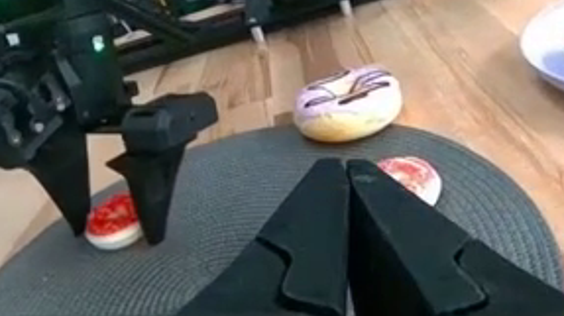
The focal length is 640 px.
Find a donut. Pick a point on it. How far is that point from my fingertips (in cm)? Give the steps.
Where the fingertips would meet: pixel (352, 184), depth ≈ 10.9 cm
Donut: pixel (346, 103), depth ≈ 46.7 cm
Ahead = object depth - fingertip depth = 46.7 - 10.9 = 35.8 cm
Right of the fingertips ≈ 3.0 cm
Down from the fingertips ≈ 0.2 cm
Total distance = √(ahead² + right² + down²) = √(35.8² + 3.0² + 0.2²) = 35.9 cm
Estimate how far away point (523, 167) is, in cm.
38.6
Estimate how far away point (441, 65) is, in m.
0.55
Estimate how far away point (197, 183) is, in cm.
47.7
